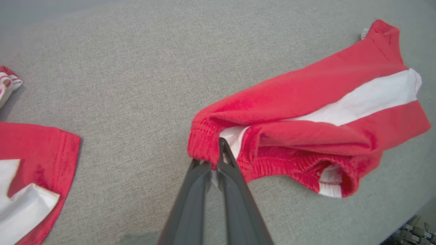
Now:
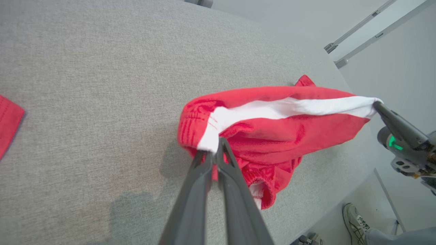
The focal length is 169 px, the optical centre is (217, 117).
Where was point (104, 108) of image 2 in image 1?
[145, 119]
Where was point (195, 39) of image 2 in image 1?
[221, 20]
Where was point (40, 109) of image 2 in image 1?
[93, 133]
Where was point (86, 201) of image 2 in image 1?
[147, 213]
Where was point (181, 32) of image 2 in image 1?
[204, 18]
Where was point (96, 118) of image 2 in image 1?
[140, 131]
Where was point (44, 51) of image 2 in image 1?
[86, 80]
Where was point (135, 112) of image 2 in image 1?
[174, 116]
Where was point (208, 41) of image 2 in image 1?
[236, 17]
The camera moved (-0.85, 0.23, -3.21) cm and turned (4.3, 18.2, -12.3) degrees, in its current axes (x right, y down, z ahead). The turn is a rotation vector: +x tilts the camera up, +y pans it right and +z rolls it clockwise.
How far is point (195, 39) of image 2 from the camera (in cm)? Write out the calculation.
Match in image 1: (221, 20)
Lens distortion: small
Without the rotation = (221, 20) rotated by (-4.3, -18.2, 12.3) degrees = (187, 31)
Parallax in x = 187 - 195 = -8 px, too small to triangulate
Depth by eye: about 29.8 cm
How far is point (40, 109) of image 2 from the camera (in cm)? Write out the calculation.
Match in image 1: (93, 133)
Lens distortion: too large to triangulate
Depth by eye: about 16.0 cm
